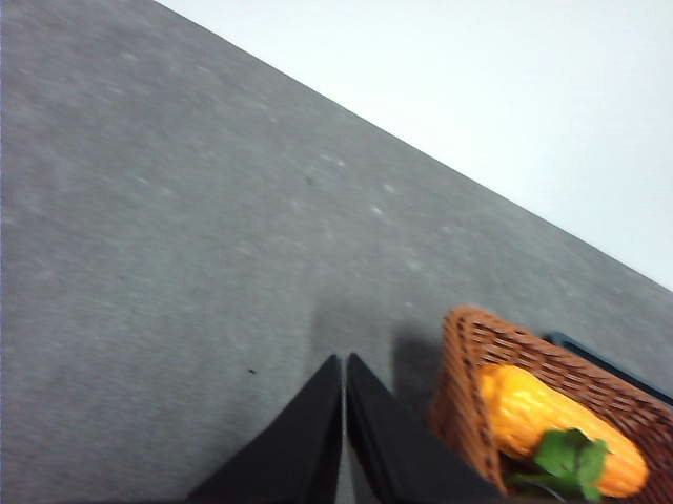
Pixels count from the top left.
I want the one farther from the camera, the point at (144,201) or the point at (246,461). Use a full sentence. Between the point at (246,461) and the point at (144,201), the one that lies farther from the camera is the point at (144,201).
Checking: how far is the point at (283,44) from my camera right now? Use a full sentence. The photo places the point at (283,44) at a depth of 68.0 centimetres.
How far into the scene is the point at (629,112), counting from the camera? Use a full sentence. The distance from the camera to the point at (629,112) is 71.2 centimetres.
